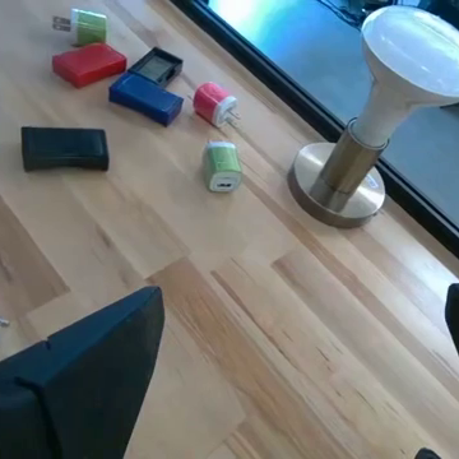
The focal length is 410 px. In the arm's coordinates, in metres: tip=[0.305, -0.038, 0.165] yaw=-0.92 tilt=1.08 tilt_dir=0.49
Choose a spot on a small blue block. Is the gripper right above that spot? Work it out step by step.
Small blue block: pixel (134, 91)
Where the gripper would land: (202, 449)
Gap right in the image ≈ -0.106 m
Gap up in the image ≈ 0.297 m
Image right, in the arm's axes = (cos(yaw), sin(yaw)) = (cos(-0.92), sin(-0.92)) = (0.606, -0.796)
Image up, in the arm's axes = (-sin(yaw), cos(yaw)) = (0.796, 0.606)
Move = gap right × image right + gap up × image up = -0.106 × (0.606, -0.796) + 0.297 × (0.796, 0.606) = (0.172, 0.264) m
Target = tip + move = (0.305, -0.038) + (0.172, 0.264) = (0.477, 0.226) m
Length of the move = √(0.172² + 0.264²) = 0.315 m
Lined up (within 0.02 m)? 0.315 ≥ 0.02, so no
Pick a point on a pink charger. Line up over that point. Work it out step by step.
Pink charger: pixel (213, 101)
Where the gripper would land: (202, 449)
Gap right in the image ≈ -0.031 m (measured parallel to the ground, though from here the point appears right of the landing spot)
Gap up in the image ≈ 0.303 m
Image right, in the arm's axes = (cos(yaw), sin(yaw)) = (cos(-0.92), sin(-0.92)) = (0.606, -0.796)
Image up, in the arm's axes = (-sin(yaw), cos(yaw)) = (0.796, 0.606)
Move = gap right × image right + gap up × image up = -0.031 × (0.606, -0.796) + 0.303 × (0.796, 0.606) = (0.222, 0.208) m
Target = tip + move = (0.305, -0.038) + (0.222, 0.208) = (0.527, 0.170) m
Length of the move = √(0.222² + 0.208²) = 0.304 m
Lined up before moving (within 0.02 m)? 0.304 ≥ 0.02, so no
